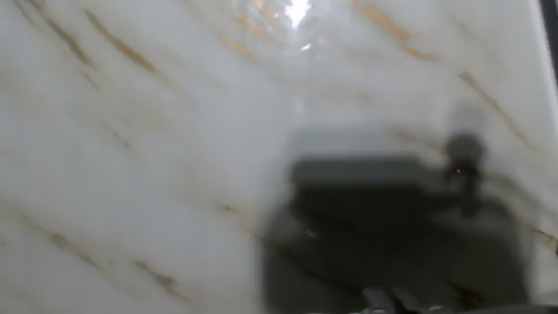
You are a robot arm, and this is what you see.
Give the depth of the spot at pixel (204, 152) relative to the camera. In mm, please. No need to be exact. 423 millimetres
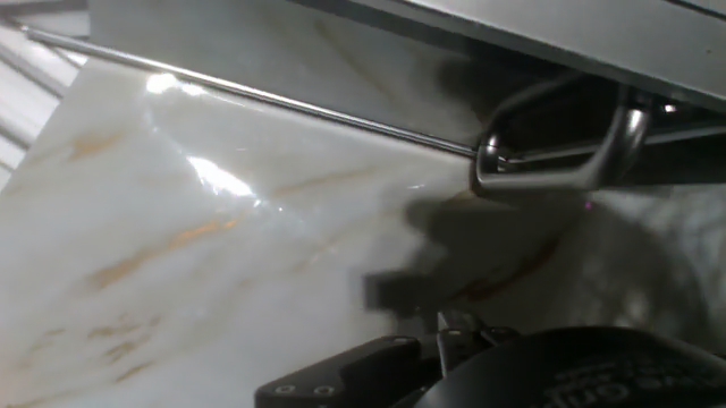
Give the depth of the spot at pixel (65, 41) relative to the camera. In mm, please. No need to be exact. 383 millimetres
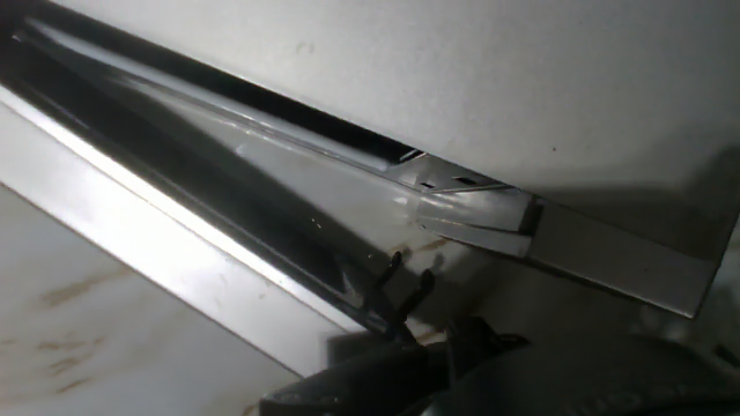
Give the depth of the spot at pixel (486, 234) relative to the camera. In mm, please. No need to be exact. 258 millimetres
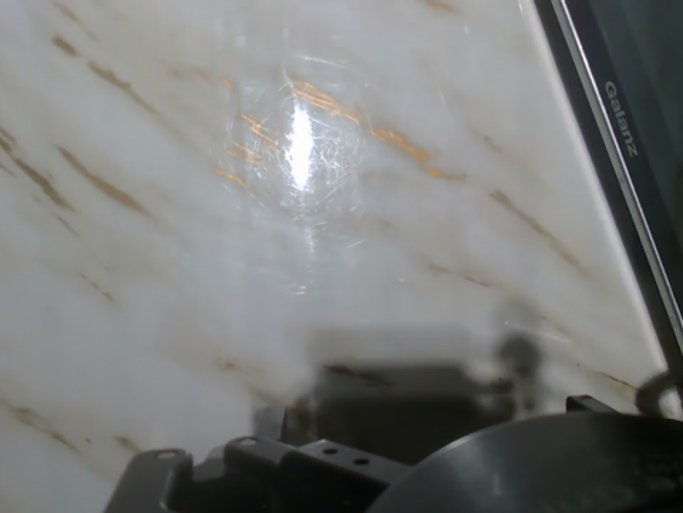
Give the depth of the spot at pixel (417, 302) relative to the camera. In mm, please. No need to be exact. 432 millimetres
